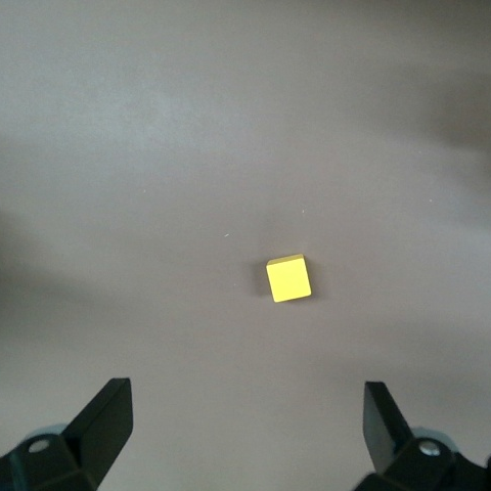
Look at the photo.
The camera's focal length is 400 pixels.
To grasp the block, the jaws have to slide right.
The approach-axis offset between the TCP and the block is 347 millimetres.
